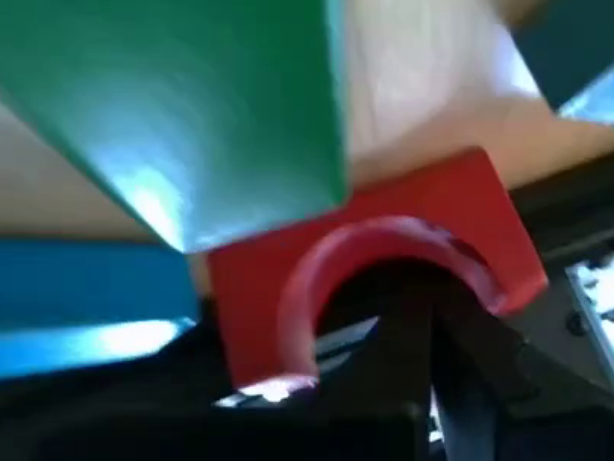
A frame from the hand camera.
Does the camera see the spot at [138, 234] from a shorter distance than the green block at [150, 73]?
No.
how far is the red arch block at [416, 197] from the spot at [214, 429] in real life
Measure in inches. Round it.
3 inches.
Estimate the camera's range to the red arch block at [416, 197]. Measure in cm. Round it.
10 centimetres.
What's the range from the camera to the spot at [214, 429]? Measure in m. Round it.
0.04 metres.
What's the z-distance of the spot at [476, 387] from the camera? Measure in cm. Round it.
6 centimetres.
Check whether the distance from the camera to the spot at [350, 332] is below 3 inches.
No.
